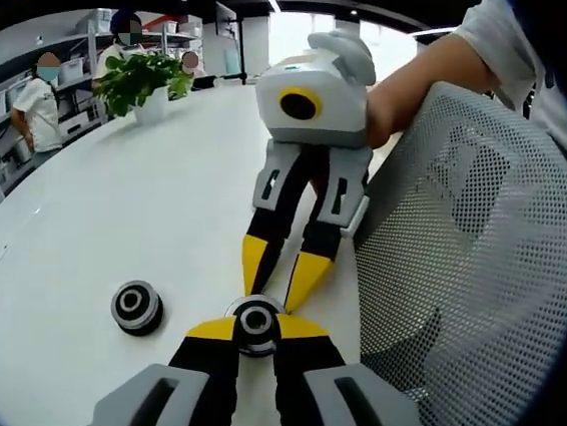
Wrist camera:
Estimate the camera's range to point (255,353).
roughly 109 millimetres
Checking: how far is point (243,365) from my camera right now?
roughly 110 millimetres
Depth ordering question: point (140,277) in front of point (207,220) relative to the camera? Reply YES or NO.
YES
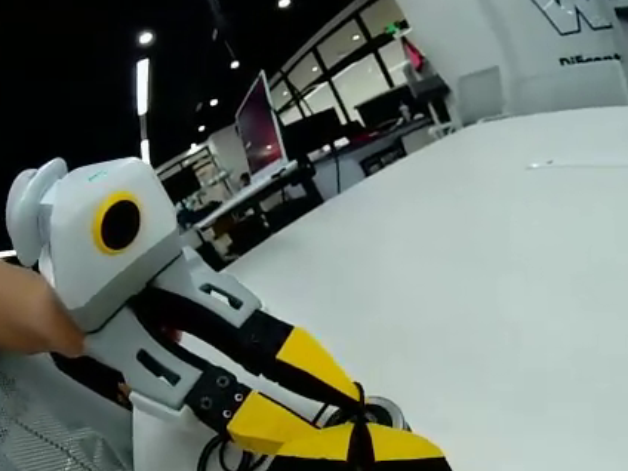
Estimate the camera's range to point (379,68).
roughly 3097 millimetres
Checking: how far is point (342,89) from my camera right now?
roughly 3641 millimetres
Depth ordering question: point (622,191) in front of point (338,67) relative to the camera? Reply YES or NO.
YES
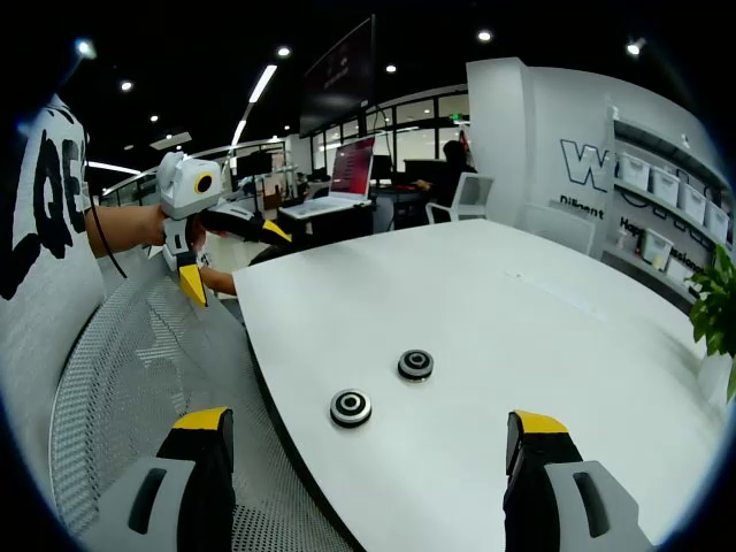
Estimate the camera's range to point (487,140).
roughly 1890 millimetres
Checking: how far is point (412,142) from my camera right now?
roughly 3185 millimetres
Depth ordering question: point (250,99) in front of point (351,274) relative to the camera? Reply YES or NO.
NO
